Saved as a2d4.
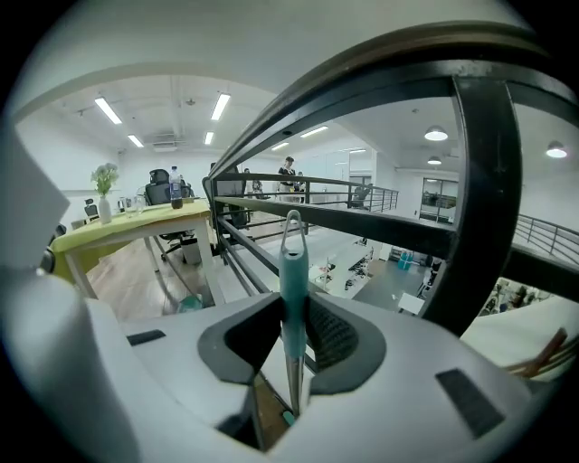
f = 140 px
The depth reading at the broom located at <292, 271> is 9 cm.
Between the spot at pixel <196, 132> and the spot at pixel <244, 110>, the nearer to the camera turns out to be the spot at pixel <244, 110>.
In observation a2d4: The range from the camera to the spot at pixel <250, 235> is 200 cm.
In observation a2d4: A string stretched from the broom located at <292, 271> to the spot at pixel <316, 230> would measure 232 cm.
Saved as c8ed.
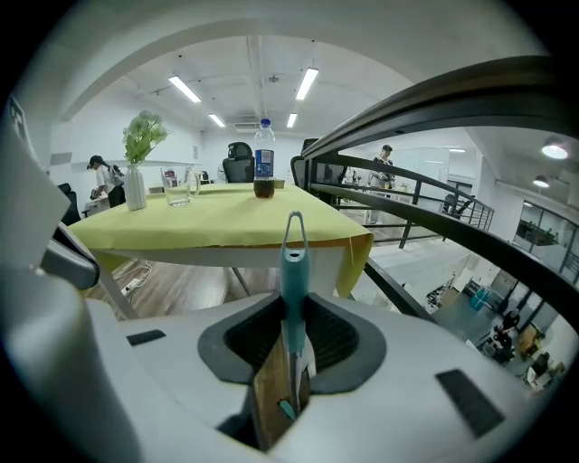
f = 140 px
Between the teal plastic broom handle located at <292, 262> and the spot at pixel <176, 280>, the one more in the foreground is the teal plastic broom handle located at <292, 262>.
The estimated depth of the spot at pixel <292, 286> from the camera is 9 cm.
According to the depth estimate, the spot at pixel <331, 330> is 7 cm from the camera.
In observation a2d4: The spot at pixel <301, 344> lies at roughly 10 cm from the camera.
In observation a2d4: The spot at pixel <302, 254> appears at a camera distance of 9 cm.
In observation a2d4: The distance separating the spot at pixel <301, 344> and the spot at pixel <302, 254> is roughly 9 cm.
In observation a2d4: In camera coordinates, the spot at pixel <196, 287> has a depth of 107 cm.
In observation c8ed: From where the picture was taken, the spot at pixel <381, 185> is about 223 cm away.
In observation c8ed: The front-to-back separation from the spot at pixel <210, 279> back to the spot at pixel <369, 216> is 134 cm.
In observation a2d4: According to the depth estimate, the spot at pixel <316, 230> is 238 cm from the camera.
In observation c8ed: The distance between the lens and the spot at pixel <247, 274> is 116 cm.
